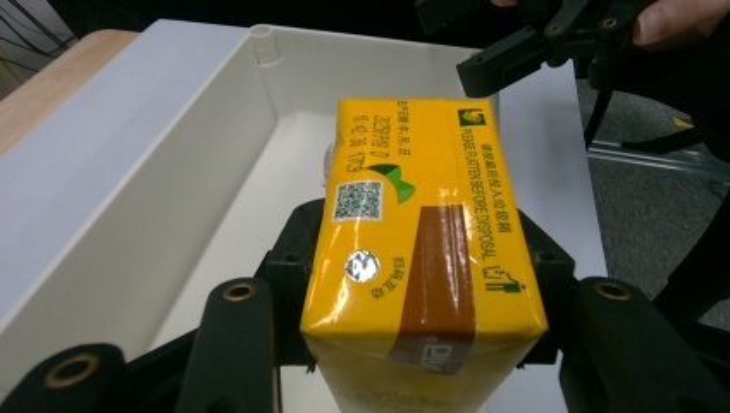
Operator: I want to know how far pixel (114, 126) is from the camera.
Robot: approx. 343mm
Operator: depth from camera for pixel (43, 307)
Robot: approx. 164mm
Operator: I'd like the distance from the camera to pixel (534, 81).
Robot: approx. 377mm
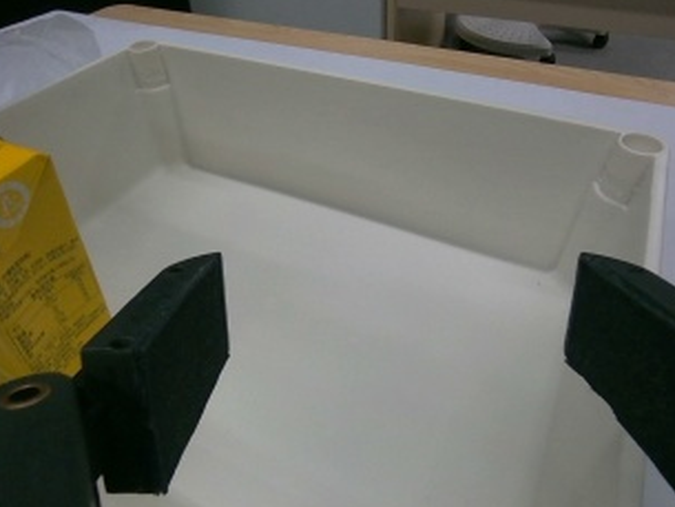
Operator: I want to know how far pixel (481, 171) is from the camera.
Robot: approx. 233mm
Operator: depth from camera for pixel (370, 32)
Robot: approx. 1489mm
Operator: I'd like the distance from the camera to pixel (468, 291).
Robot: approx. 238mm
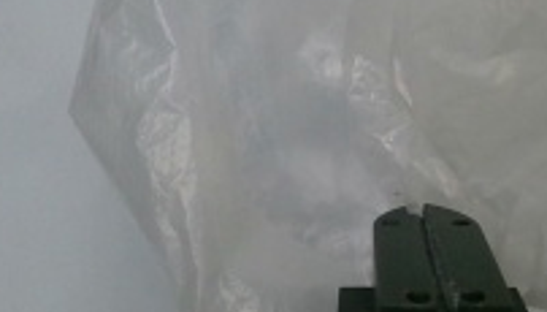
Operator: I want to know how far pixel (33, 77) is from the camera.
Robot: approx. 148mm
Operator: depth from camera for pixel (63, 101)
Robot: approx. 143mm
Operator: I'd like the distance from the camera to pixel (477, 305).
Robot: approx. 71mm
